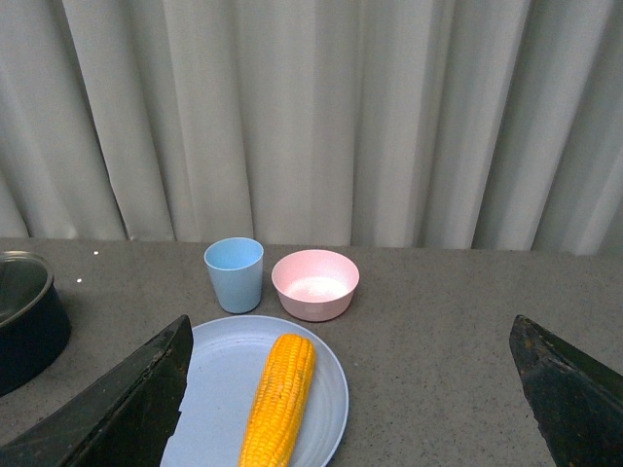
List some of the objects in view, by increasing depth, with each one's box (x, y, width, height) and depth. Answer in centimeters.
1. yellow corn cob: [238, 334, 77, 133]; 35.1 cm
2. light blue plate: [161, 315, 187, 152]; 46.6 cm
3. light blue cup: [203, 237, 61, 77]; 55.4 cm
4. pink bowl: [272, 249, 87, 73]; 58.3 cm

